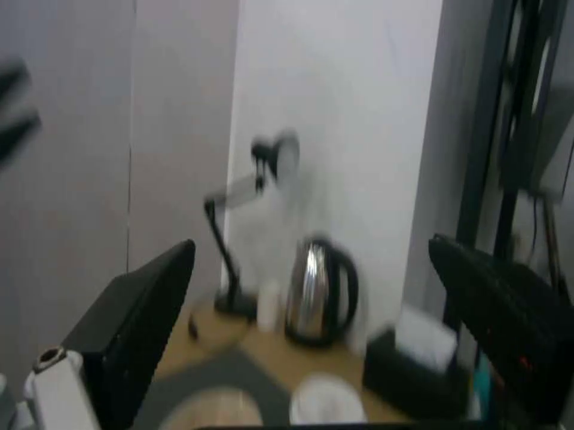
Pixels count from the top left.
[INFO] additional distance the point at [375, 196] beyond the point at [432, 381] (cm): 17.1
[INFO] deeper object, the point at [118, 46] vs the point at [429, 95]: point at [118, 46]
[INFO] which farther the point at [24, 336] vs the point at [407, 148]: point at [24, 336]
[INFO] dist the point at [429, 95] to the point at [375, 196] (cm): 22.0
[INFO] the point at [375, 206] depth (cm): 76.8
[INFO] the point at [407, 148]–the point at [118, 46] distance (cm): 103.4
